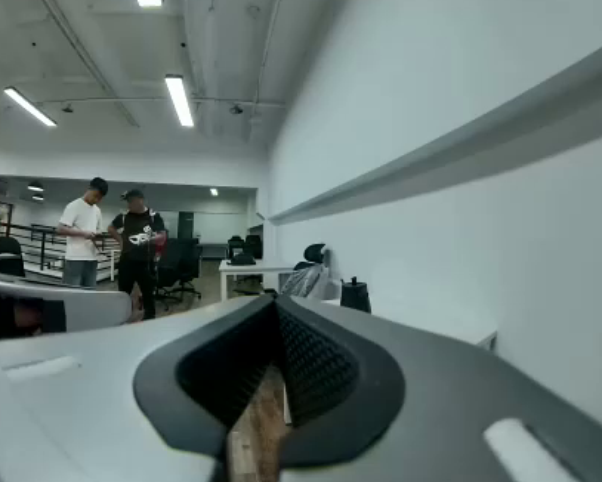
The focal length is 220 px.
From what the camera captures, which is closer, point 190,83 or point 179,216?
point 190,83

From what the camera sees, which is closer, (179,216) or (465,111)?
(465,111)

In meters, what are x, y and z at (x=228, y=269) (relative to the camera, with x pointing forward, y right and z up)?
(2.671, -0.867, -0.369)

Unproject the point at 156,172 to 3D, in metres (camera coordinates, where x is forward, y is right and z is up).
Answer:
(3.886, -2.982, 1.301)

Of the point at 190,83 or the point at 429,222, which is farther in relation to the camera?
the point at 190,83

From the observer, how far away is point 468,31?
1.508ft

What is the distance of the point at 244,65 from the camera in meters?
2.25

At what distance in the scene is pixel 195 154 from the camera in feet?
13.35

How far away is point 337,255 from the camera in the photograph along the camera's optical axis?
1.96 metres

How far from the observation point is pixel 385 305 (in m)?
1.28

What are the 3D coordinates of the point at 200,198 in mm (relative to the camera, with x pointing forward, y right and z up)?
(5130, -2487, 975)

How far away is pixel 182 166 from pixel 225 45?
2.79m

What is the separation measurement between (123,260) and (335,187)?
2.36 metres

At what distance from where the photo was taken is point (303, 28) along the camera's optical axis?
1625mm

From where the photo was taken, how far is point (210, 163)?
418.3cm

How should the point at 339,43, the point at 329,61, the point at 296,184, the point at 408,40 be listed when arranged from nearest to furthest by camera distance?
1. the point at 408,40
2. the point at 339,43
3. the point at 329,61
4. the point at 296,184

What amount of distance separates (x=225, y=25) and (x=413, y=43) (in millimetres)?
2129

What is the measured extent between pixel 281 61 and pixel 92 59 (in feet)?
9.07

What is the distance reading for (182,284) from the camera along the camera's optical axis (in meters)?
3.80

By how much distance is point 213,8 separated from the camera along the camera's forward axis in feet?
4.38

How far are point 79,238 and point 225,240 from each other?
3.82 metres

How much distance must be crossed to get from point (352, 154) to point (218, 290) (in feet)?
12.52

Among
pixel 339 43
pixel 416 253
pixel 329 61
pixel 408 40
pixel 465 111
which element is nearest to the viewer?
pixel 465 111
